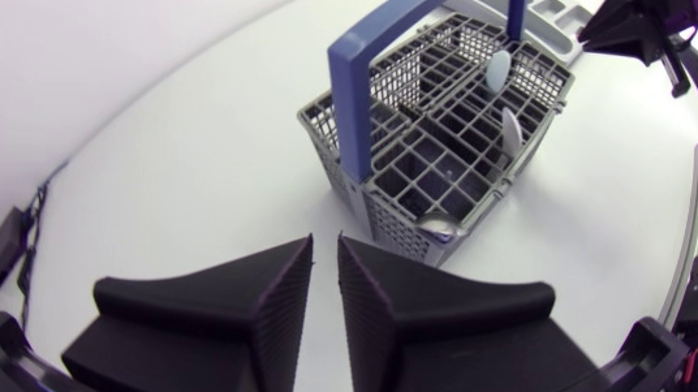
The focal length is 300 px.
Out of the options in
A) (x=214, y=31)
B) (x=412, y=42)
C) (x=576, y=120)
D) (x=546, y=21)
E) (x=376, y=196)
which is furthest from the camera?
(x=214, y=31)

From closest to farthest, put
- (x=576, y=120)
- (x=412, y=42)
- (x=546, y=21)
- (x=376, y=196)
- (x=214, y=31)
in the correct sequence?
1. (x=376, y=196)
2. (x=412, y=42)
3. (x=576, y=120)
4. (x=546, y=21)
5. (x=214, y=31)

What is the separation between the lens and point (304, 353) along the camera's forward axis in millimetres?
245

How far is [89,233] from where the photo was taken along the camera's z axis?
0.341 meters

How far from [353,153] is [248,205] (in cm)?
20.5

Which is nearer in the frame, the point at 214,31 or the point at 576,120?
the point at 576,120

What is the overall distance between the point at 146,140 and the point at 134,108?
0.136 m

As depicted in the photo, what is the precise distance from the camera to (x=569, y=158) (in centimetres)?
29.0

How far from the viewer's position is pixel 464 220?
15.5 centimetres

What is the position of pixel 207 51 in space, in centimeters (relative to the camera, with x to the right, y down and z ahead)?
(-29.6, -30.1, 51.6)

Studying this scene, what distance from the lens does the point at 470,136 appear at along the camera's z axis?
188mm

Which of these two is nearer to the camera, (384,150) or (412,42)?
(384,150)

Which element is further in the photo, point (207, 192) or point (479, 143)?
point (207, 192)

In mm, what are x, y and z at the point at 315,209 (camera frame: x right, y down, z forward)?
(-35, 14, 314)

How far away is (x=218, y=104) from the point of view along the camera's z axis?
0.422 meters

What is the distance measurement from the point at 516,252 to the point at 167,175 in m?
0.451

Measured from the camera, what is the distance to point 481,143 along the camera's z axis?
0.186 meters

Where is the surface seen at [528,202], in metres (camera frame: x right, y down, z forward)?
(0.194, 0.012, 0.278)

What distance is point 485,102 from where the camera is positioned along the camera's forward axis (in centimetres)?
19.7

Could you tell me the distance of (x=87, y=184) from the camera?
394 millimetres

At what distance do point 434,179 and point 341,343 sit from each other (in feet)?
0.558

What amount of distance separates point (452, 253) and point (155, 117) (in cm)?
51.9

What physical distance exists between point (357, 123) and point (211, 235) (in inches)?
9.87
